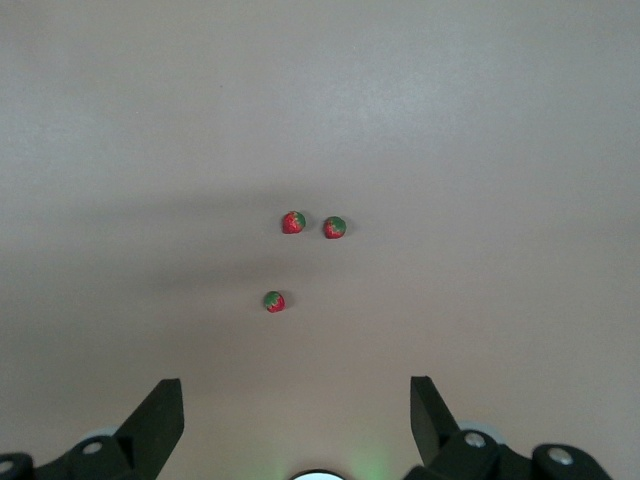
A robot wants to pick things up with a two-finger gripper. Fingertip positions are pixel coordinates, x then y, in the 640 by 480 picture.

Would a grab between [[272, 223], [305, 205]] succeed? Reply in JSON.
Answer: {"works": false, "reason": "slips"}

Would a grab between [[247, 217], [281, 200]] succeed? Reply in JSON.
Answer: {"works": false, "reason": "misses"}

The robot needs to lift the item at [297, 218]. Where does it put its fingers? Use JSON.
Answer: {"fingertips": [[278, 216], [311, 227]]}

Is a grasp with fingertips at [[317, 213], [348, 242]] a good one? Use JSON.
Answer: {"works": true}

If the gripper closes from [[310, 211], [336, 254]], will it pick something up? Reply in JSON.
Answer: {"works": false, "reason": "slips"}

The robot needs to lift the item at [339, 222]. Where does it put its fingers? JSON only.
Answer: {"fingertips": [[316, 229], [353, 225]]}

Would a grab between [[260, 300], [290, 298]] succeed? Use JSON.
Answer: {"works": true}

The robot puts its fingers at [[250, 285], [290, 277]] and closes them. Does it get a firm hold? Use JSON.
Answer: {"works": false, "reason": "misses"}

